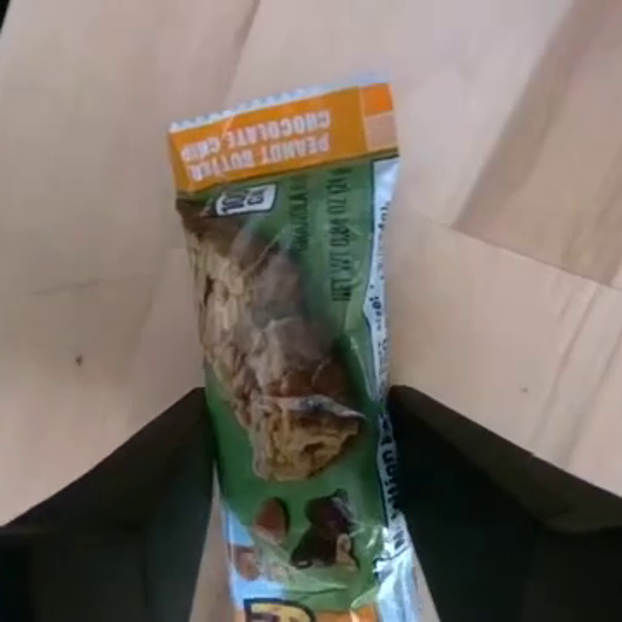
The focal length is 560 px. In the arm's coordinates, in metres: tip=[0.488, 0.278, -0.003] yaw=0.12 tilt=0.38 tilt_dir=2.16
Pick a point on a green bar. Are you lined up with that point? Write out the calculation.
Green bar: pixel (291, 346)
Going straight down, the gripper lands at: (305, 407)
Gap right in the picture ≈ 0.000 m
Gap up in the picture ≈ 0.013 m
Picture right, in the arm's axes = (cos(yaw), sin(yaw)) = (cos(0.12), sin(0.12)) = (0.993, 0.120)
Picture up, in the arm's axes = (-sin(yaw), cos(yaw)) = (-0.120, 0.993)
Move = gap right × picture right + gap up × picture up = 0.000 × (0.993, 0.120) + 0.013 × (-0.120, 0.993) = (-0.002, 0.013) m
Target = tip + move = (0.488, 0.278) + (-0.002, 0.013) = (0.486, 0.291) m
Length of the move = √((-0.002)² + 0.013²) = 0.013 m
Lined up (within 0.02 m)? 0.013 < 0.02, so yes
